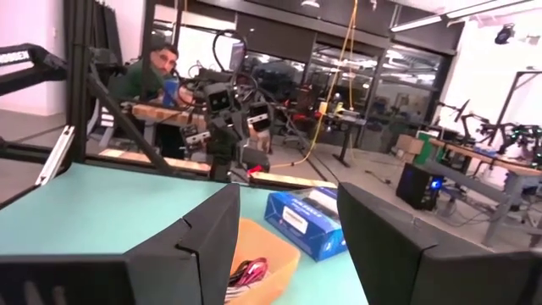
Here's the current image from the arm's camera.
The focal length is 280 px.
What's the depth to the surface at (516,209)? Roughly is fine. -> 2.6m
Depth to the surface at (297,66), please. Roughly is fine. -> 3.8m
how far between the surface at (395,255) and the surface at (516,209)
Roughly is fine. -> 3.5m
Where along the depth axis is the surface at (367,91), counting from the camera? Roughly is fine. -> 4.1m
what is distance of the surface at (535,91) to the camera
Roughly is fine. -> 3.3m
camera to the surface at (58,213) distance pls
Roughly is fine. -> 0.5m
